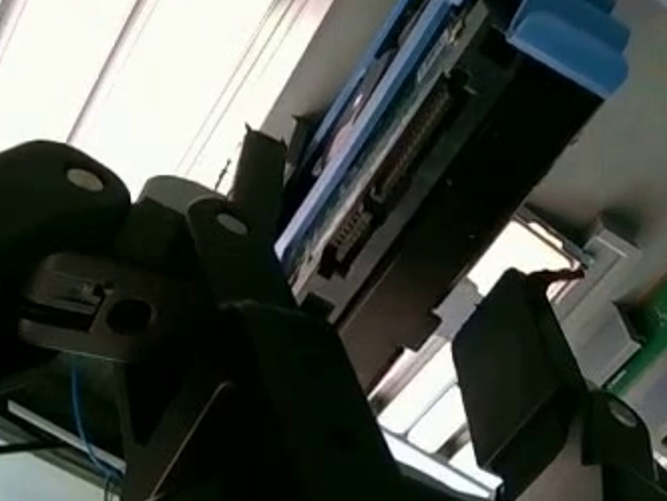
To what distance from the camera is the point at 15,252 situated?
0.090m

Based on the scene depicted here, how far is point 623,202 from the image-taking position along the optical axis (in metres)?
0.282

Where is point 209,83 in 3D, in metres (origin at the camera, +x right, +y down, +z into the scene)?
(-0.043, -0.058, 0.281)

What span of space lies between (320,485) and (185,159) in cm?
23.7

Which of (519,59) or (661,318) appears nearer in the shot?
(519,59)

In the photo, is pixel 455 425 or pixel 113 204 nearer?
pixel 113 204

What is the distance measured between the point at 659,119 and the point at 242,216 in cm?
19.5

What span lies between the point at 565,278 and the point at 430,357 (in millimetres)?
68

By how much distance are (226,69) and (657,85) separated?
14.4 cm

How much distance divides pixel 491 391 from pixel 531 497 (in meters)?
0.030

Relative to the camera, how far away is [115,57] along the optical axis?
280 mm

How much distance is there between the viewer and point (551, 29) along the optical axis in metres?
0.110

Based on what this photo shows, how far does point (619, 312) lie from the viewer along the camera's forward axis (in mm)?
297

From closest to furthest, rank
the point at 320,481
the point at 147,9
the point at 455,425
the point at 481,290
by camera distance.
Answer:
the point at 320,481 → the point at 147,9 → the point at 481,290 → the point at 455,425

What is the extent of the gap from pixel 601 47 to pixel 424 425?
0.838 ft

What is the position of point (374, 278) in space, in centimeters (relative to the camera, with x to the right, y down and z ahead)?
(0.7, 0.5, 13.8)

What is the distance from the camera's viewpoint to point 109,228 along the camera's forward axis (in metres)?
0.106

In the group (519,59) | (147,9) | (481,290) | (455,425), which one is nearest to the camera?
(519,59)

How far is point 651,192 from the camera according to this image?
28.0 cm

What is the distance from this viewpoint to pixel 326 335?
92 mm

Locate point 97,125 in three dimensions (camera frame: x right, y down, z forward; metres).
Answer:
(-0.086, -0.045, 0.292)

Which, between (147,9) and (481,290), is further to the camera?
(481,290)

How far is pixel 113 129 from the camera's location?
29.2 cm
